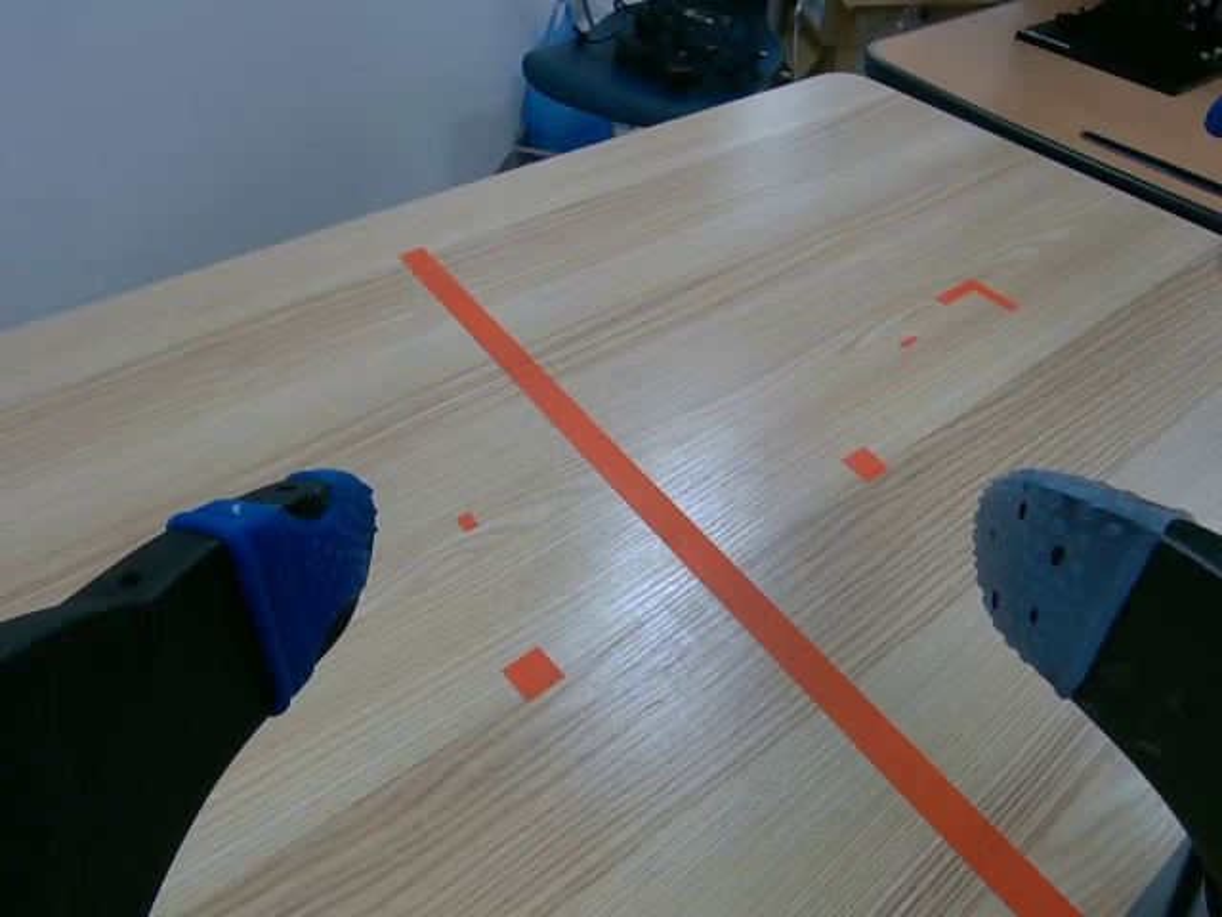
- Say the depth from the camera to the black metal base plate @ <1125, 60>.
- around 79.9 centimetres
